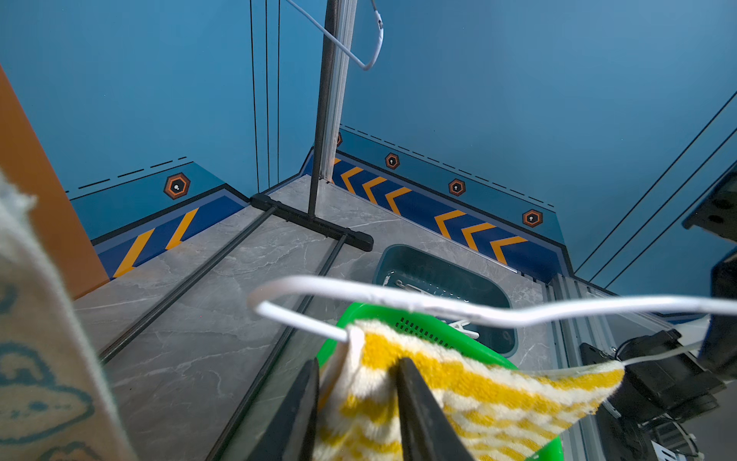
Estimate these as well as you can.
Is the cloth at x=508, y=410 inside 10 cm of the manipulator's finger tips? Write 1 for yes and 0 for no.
1
